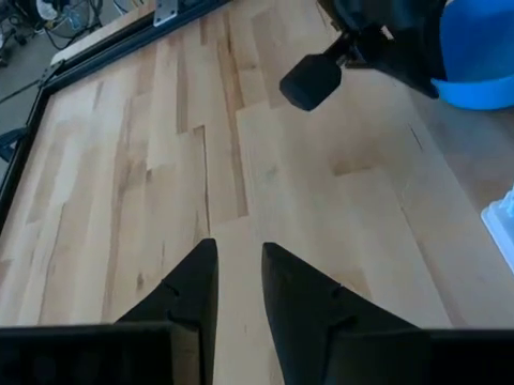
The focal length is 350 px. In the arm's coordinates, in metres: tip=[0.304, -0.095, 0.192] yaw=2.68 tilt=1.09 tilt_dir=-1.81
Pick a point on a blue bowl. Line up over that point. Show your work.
Blue bowl: pixel (494, 30)
Spot straight below the gripper: (329, 380)
Gap right in the image ~ 0.202 m
Gap up in the image ~ 0.248 m
Image right, in the arm's axes = (cos(yaw), sin(yaw)) = (cos(2.68), sin(2.68)) = (-0.895, 0.445)
Image up, in the arm's axes = (-sin(yaw), cos(yaw)) = (-0.445, -0.895)
Move = gap right * image right + gap up * image up = 0.202 * (-0.895, 0.445) + 0.248 * (-0.445, -0.895) = (-0.291, -0.132) m
Target = tip + move = (0.304, -0.095) + (-0.291, -0.132) = (0.013, -0.227) m
Distance to move = sqrt((-0.291)**2 + (-0.132)**2) = 0.320 m
Lined up before the move (within 0.02 m)? 0.320 >= 0.02, so no
